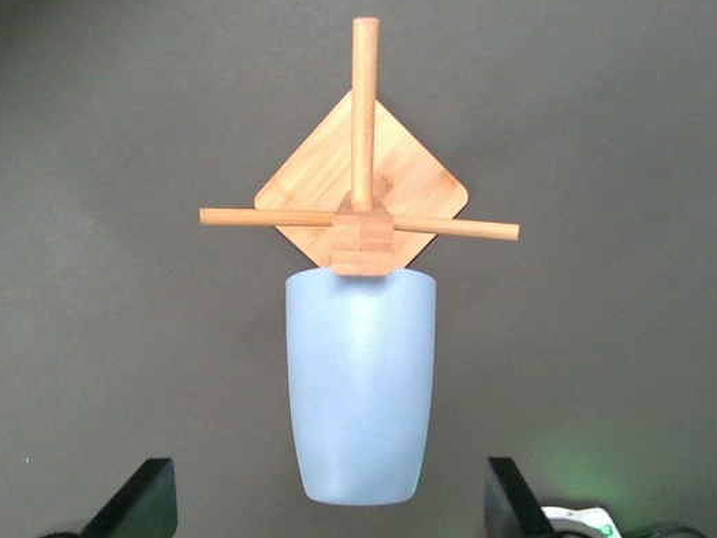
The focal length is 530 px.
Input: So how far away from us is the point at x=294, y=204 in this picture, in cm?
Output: 53.6 cm
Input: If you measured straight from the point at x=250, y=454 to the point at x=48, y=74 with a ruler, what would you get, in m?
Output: 0.448 m
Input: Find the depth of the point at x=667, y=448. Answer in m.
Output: 0.600 m
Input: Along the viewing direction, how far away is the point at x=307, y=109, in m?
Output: 0.530 m
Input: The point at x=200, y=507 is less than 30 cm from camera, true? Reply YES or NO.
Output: NO
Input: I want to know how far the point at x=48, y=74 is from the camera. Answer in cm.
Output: 52.0 cm
